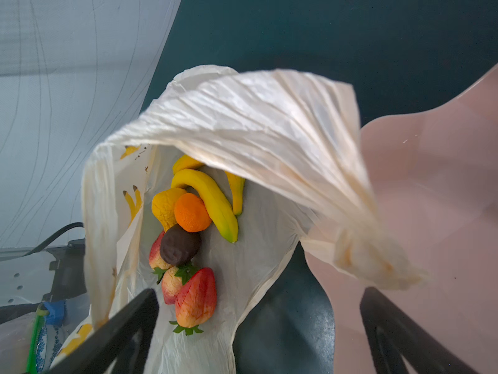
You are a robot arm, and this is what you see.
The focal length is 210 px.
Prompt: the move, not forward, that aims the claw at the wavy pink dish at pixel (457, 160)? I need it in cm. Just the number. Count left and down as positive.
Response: (-16.0, -3.1)

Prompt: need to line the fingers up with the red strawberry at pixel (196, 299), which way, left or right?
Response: left

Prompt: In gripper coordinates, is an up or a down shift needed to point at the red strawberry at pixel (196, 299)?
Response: down

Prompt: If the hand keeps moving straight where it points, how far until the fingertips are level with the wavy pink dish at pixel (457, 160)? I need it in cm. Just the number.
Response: 9.1

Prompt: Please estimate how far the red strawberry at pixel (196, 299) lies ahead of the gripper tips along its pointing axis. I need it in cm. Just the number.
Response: 11.6

